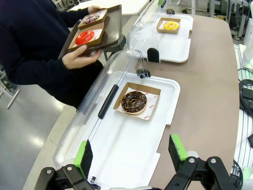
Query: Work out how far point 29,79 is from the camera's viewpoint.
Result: Approximately 43.1cm.
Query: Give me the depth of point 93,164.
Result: About 44.6cm from the camera.
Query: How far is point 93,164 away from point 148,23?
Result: I'd say 56.5cm.
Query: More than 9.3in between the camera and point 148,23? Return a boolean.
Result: true
